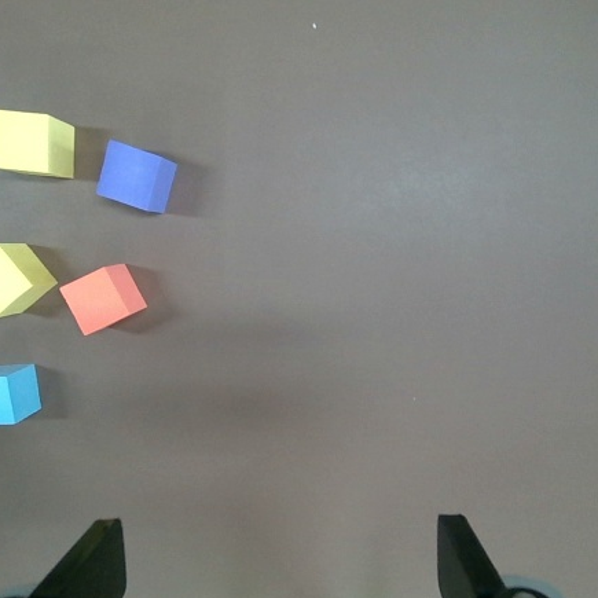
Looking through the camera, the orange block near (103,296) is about 592 millimeters away.
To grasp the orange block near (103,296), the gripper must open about 78 millimeters.
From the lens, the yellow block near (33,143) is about 565 millimeters away.
